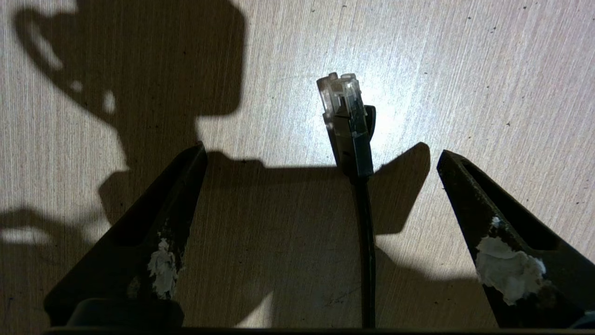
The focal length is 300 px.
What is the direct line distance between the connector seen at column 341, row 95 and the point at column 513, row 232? 6.9 centimetres
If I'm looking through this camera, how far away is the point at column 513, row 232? 8.0 centimetres
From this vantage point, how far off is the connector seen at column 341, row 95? 11.3 centimetres
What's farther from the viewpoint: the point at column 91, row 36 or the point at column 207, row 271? The point at column 207, row 271
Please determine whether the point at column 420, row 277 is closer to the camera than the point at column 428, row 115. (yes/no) No
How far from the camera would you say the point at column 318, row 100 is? 12.3 centimetres
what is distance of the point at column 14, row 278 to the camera 13.6 centimetres
